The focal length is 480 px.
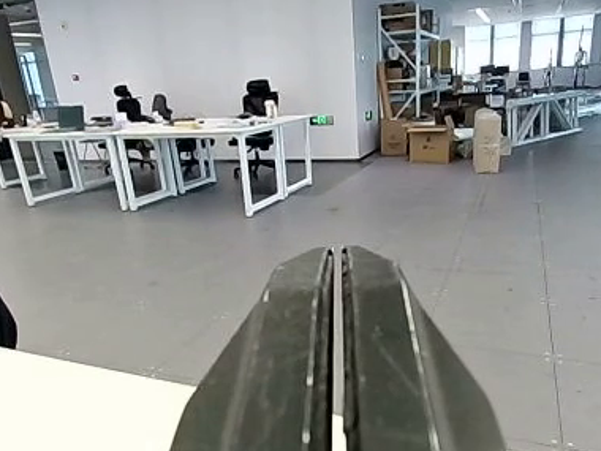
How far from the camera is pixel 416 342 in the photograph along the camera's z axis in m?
0.062

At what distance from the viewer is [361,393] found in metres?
0.058

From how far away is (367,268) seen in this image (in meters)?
0.079

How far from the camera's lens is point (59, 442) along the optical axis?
49.0cm

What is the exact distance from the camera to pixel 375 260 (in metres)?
0.083

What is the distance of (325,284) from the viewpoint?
0.260 ft
